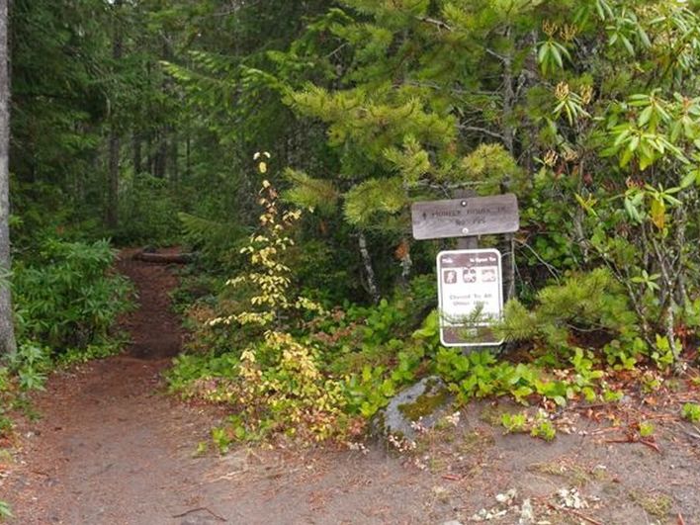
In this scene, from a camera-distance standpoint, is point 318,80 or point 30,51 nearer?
point 318,80

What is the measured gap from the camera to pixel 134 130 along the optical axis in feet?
41.0

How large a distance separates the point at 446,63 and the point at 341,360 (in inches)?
108

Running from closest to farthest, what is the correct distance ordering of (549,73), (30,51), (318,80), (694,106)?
1. (694,106)
2. (549,73)
3. (318,80)
4. (30,51)

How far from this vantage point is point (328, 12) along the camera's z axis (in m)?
7.71

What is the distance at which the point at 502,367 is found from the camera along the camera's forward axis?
4.96 metres

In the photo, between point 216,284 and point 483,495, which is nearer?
point 483,495

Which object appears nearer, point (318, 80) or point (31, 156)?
point (318, 80)

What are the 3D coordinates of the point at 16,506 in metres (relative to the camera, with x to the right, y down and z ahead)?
(-2.49, 1.82, 4.83)

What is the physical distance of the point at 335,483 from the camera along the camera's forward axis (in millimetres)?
4854

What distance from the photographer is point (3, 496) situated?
196 inches

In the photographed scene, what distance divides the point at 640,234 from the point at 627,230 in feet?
0.32

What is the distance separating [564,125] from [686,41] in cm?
119

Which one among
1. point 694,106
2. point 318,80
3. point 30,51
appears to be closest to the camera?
point 694,106

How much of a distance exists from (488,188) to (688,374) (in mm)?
2006

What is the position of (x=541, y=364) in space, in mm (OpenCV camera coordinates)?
(1481, 789, 5078)

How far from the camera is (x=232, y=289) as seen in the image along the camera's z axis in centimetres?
893

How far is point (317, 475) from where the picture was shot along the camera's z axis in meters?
5.04

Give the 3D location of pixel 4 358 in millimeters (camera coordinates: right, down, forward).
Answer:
(-3785, 1050, 7092)

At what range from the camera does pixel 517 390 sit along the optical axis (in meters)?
4.81

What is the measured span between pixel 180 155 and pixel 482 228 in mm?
23550

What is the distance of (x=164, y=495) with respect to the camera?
5033 millimetres

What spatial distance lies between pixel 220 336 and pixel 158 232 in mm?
12789
